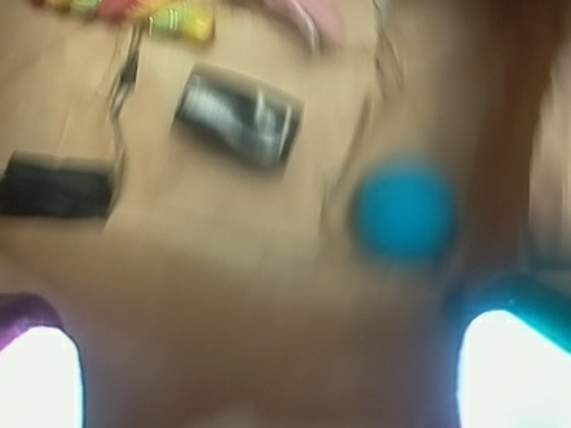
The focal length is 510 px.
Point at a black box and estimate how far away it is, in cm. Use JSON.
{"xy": [53, 189], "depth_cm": 21.9}
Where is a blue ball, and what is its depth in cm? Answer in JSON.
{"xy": [408, 209], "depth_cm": 18.8}
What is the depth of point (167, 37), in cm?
21.8
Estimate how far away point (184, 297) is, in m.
0.226
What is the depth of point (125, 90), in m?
0.219
